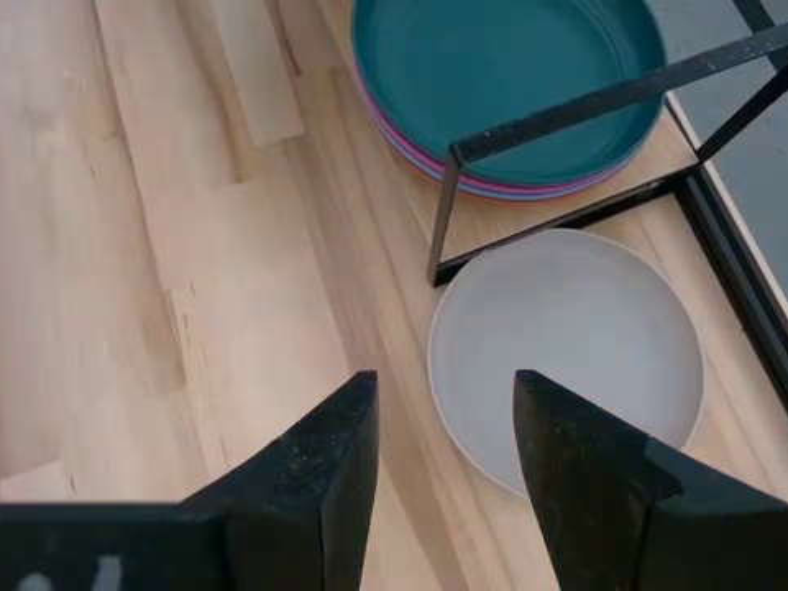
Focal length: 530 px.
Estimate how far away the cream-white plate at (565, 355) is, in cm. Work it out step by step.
Physical size ≈ 19.2 cm
Edges: (433, 393), (689, 315)
Size in pixels = √((689 − 433)² + (393 − 315)²) = 268 px
Depth = focal length × physical size / size in pixels = 530 × 19.2 / 268 = 38.0 cm
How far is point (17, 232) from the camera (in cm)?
39.2
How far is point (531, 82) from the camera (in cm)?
34.6
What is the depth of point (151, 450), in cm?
35.4
